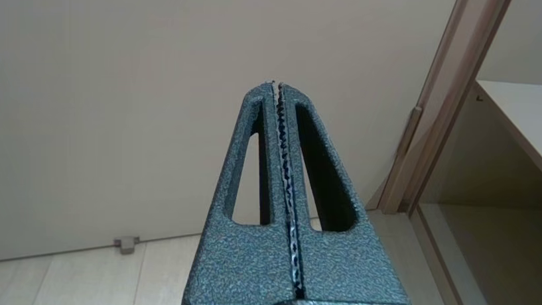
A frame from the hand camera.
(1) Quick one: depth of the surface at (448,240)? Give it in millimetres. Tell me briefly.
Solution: The surface at (448,240) is at a depth of 931 mm.
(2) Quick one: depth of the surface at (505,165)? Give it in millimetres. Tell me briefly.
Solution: The surface at (505,165) is at a depth of 904 mm.
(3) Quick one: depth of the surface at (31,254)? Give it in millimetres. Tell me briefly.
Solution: The surface at (31,254) is at a depth of 866 mm.
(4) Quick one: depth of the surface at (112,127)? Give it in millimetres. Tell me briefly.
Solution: The surface at (112,127) is at a depth of 717 mm.
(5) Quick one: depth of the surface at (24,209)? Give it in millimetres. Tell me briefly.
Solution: The surface at (24,209) is at a depth of 788 mm.
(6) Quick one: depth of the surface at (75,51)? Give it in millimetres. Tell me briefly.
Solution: The surface at (75,51) is at a depth of 611 mm.
